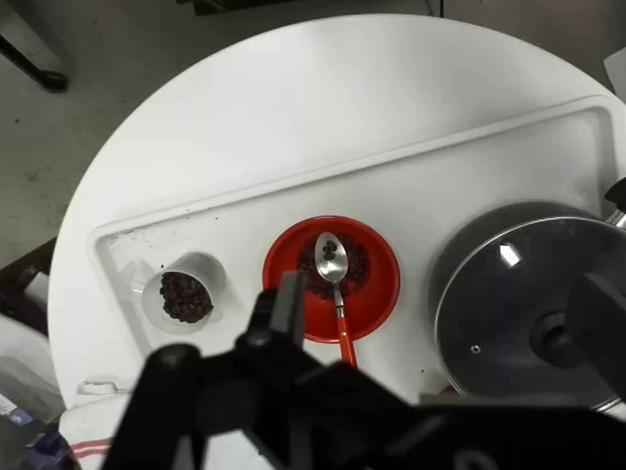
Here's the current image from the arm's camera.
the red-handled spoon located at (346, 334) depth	23.0 inches
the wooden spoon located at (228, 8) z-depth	not found
